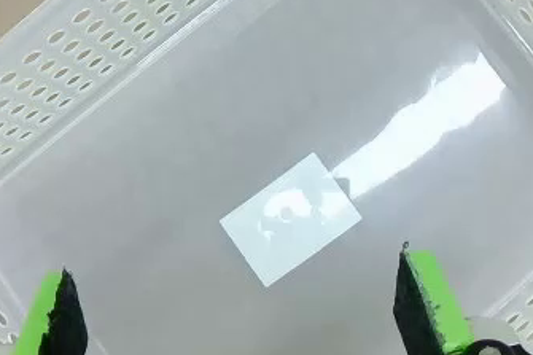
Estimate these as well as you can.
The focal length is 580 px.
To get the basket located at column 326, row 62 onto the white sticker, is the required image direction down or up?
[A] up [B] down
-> B
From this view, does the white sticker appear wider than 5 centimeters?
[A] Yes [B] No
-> B
